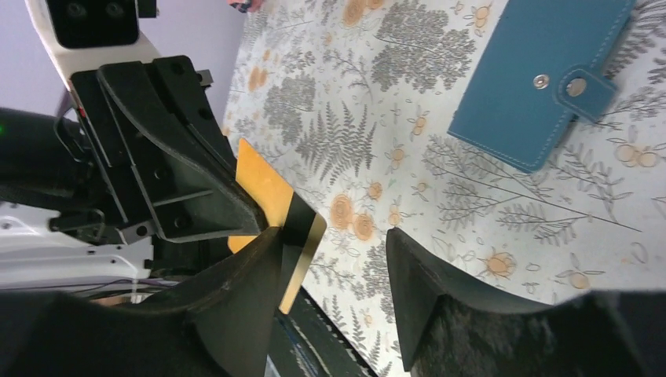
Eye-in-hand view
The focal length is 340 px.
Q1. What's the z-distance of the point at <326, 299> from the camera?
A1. 0.387 metres

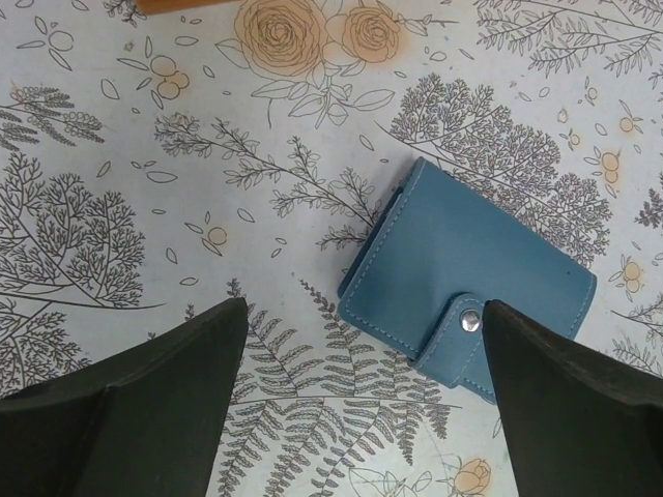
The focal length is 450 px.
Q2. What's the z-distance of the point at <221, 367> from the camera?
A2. 0.127 metres

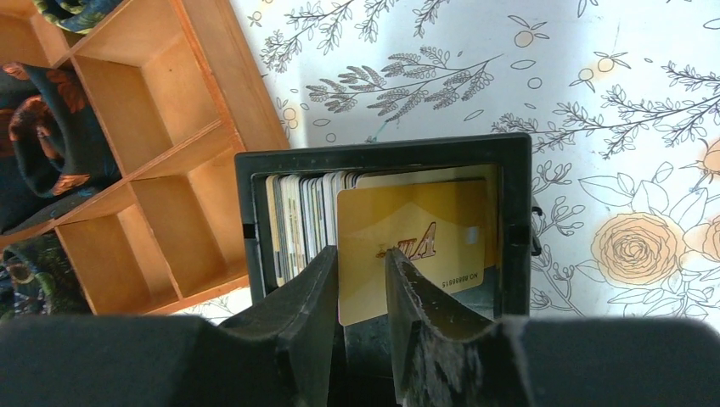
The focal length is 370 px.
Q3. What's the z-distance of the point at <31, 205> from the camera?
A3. 0.231 metres

